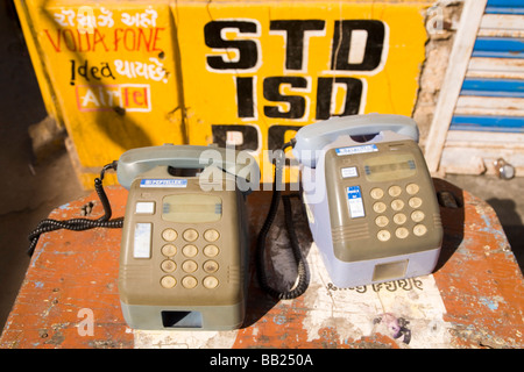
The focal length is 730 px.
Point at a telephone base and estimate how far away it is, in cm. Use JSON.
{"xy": [184, 316], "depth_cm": 98.5}
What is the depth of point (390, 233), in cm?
97.9
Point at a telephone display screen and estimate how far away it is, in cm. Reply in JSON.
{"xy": [191, 208], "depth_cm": 95.6}
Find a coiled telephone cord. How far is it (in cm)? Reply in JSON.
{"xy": [290, 234], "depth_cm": 111.9}
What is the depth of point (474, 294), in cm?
103.4
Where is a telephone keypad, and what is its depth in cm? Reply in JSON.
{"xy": [190, 259], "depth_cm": 94.0}
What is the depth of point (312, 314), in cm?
101.0
